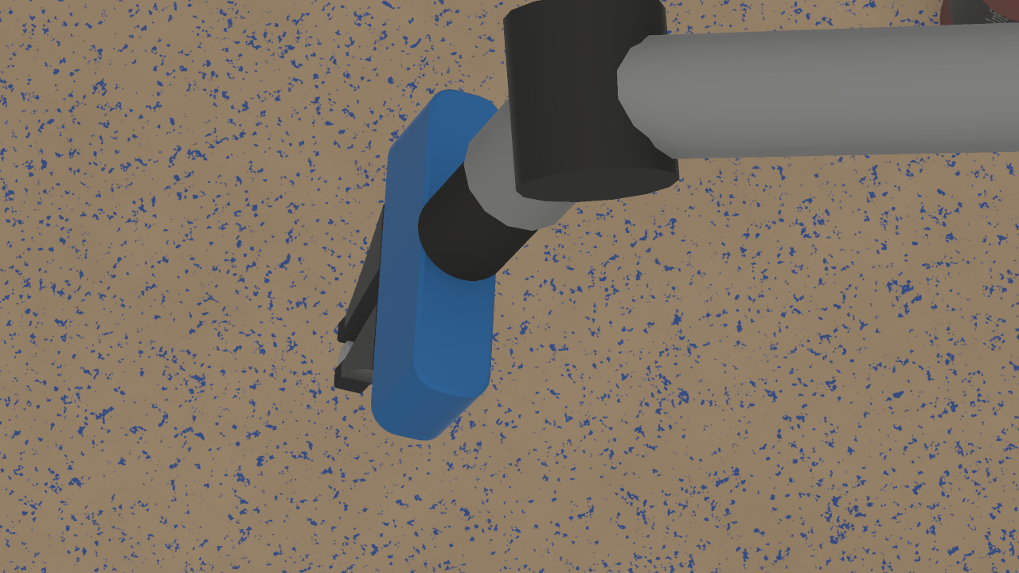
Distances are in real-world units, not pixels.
direct distance the point at (x=559, y=189)–the point at (x=740, y=551):
0.4 metres.
the point at (x=498, y=97) depth from viewpoint:
1.9 metres.
camera range to the point at (x=948, y=21):
1.8 metres.
farther one between the point at (x=974, y=19) and the point at (x=559, y=189):
The point at (x=974, y=19).
the point at (x=465, y=479) range from camera:
1.8 metres.
